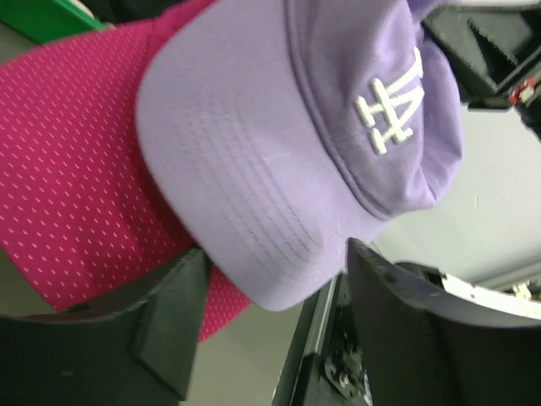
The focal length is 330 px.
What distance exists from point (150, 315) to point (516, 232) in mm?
780

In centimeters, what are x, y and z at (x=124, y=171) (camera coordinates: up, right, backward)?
(1.3, -6.3, -13.7)

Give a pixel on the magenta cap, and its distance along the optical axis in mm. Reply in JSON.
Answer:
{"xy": [76, 169], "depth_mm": 129}

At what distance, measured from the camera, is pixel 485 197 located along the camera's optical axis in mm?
646

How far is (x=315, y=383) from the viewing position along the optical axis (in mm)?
379

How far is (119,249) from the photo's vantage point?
132mm

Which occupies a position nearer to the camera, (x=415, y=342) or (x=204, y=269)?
(x=415, y=342)

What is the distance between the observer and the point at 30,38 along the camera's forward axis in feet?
1.015

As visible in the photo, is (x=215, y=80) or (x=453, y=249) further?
(x=453, y=249)

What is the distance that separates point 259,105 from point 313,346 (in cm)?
35.8

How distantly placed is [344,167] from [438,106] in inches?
4.22

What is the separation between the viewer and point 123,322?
6.8 centimetres

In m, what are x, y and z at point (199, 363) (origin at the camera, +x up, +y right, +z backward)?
(-0.139, -0.065, -0.286)

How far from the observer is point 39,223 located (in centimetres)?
12.0

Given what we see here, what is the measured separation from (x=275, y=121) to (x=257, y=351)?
0.910ft

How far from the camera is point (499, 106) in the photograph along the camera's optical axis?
250 millimetres

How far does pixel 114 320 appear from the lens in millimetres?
64
